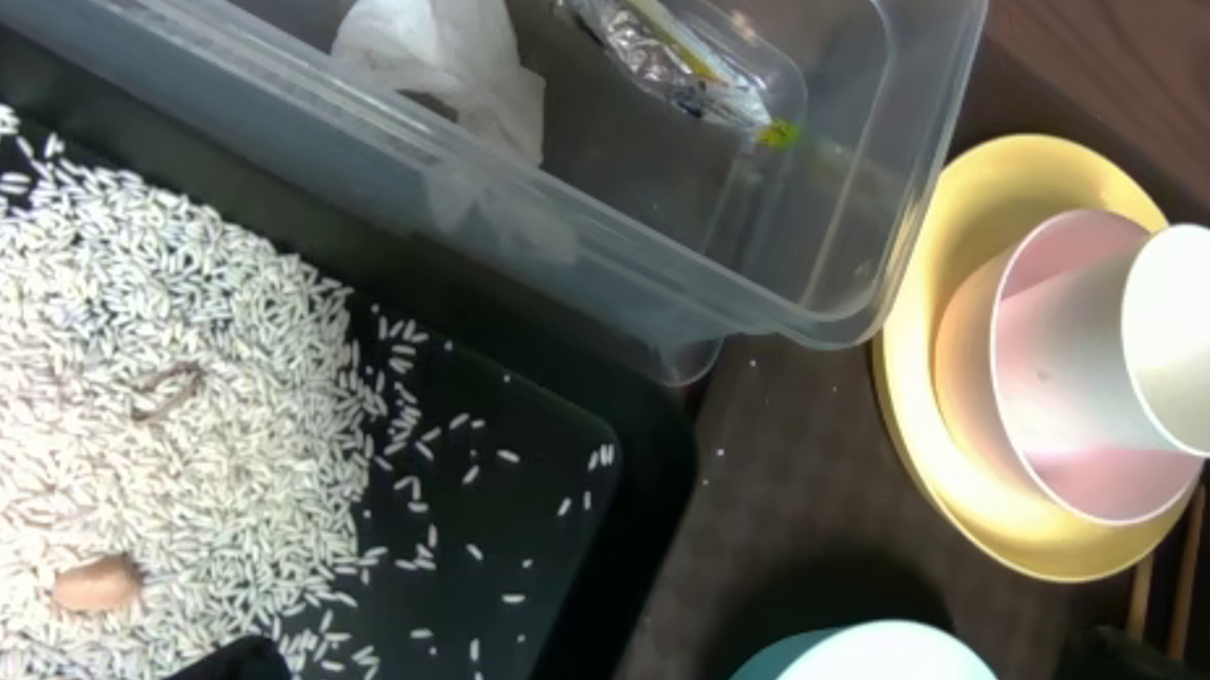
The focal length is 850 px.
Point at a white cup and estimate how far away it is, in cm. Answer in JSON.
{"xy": [1138, 346], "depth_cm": 29.0}
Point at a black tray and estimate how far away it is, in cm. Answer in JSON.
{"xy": [578, 404], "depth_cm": 28.7}
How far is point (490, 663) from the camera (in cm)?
26.7
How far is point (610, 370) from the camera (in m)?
0.286
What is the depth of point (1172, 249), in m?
0.284
